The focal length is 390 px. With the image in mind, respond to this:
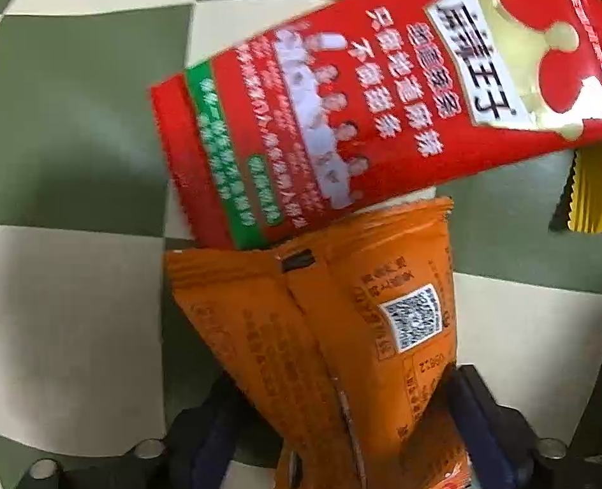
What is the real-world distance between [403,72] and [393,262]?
45 mm

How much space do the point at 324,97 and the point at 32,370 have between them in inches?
4.89

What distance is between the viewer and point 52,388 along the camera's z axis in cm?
10.6

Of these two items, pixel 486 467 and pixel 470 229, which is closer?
pixel 486 467

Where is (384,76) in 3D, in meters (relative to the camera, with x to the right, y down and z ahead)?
(0.019, -0.040, 0.086)

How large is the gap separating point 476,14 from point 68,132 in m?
0.117

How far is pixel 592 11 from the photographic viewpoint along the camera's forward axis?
0.072 meters

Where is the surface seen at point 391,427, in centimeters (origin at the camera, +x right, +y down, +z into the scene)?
(2.2, 4.5, 8.8)

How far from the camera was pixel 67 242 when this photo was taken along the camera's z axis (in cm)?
10.3

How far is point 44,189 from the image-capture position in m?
0.101

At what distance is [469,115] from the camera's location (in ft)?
0.275

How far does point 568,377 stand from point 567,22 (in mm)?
113

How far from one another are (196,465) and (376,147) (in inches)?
3.26

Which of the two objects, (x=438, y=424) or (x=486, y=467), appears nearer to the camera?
(x=486, y=467)

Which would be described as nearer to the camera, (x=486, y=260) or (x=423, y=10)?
(x=423, y=10)

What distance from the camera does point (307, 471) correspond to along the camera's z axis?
0.092m

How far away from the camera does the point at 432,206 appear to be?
0.088 m

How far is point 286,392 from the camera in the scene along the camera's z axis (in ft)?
0.287

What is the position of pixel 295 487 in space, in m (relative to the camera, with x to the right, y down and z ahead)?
(-0.003, 0.067, 0.094)

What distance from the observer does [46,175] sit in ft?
0.329

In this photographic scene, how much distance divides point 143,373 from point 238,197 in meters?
0.060
